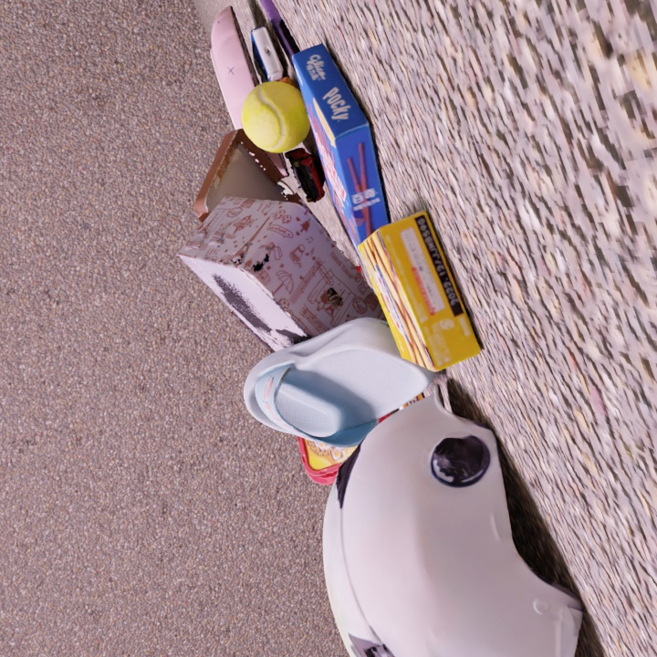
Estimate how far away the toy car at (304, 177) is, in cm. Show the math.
Opposite edges: (296, 147), (321, 199)
Real size ≈ 6.2 cm
Apparent size = √((321 - 296)² + (199 - 147)²) = 58 px
Focal length ≈ 840 px
Depth = focal length · real size / apparent size = 840 · 6.2 / 58 = 89.8 cm
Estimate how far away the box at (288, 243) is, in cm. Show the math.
Opposite edges: (231, 131), (377, 317)
Real size ≈ 23.0 cm
Apparent size = √((377 - 231)² + (317 - 131)²) = 236 px
Depth = focal length · real size / apparent size = 840 · 23.0 / 236 = 81.9 cm
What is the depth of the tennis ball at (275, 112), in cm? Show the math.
Opposite edges: (276, 81), (276, 153)
Real size ≈ 6.8 cm
Apparent size = 153 - 81 = 72 px
Depth = focal length · real size / apparent size = 840 · 6.8 / 72 = 79.3 cm
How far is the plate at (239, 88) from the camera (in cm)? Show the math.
Opposite edges: (227, 6), (283, 174)
Real size ≈ 19.8 cm
Apparent size = √((283 - 227)² + (174 - 6)²) = 177 px
Depth = focal length · real size / apparent size = 840 · 19.8 / 177 = 94.0 cm
